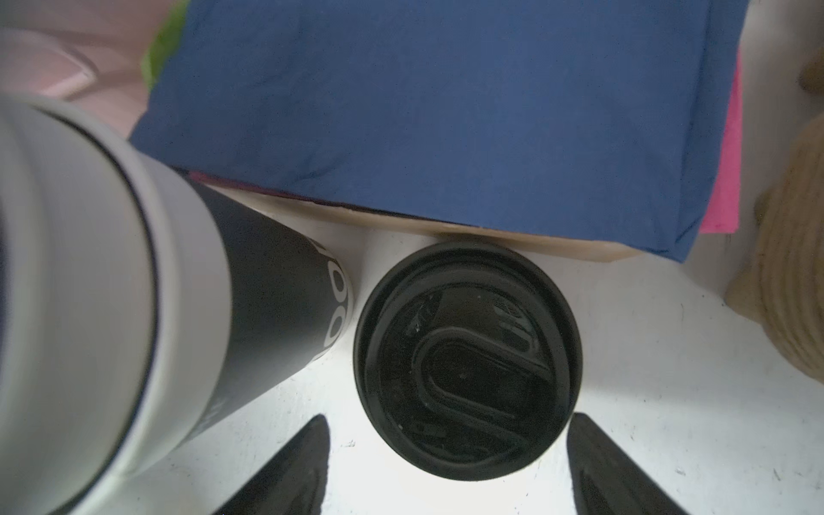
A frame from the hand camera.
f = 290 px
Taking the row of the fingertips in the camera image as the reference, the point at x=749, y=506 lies below it.
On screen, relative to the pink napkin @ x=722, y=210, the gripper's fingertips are lower.
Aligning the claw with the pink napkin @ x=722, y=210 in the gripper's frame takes 8.9 cm right and 6.2 cm up.
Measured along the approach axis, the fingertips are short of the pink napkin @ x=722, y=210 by 2.8 cm.
